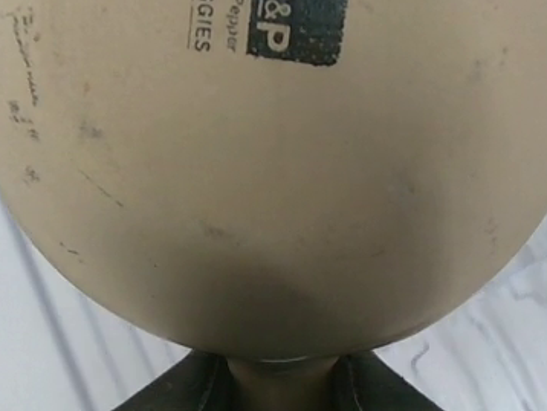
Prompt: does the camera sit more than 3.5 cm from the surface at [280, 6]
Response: Yep

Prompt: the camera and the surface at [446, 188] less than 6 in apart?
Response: Yep

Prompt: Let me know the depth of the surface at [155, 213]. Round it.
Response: 8 cm

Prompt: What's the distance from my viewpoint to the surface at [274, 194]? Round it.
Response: 8 cm

